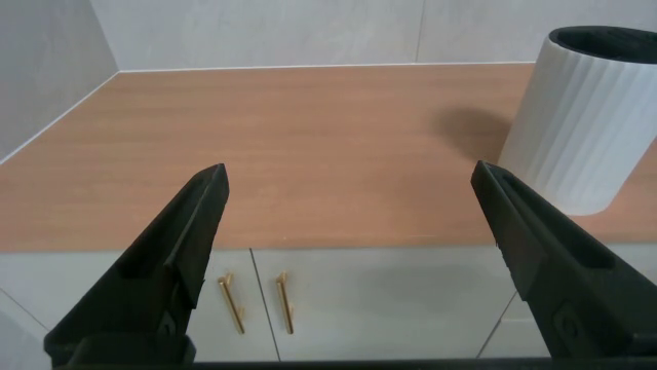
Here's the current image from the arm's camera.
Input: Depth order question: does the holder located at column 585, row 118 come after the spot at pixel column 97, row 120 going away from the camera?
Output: No
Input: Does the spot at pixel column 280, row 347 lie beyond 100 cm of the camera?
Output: No
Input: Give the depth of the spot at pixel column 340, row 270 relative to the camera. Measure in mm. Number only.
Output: 473
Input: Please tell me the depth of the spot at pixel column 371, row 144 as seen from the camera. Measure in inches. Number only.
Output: 22.9
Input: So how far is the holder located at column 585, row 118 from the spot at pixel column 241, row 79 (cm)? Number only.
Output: 69.6
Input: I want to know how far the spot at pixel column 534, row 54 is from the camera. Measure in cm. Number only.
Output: 86.1
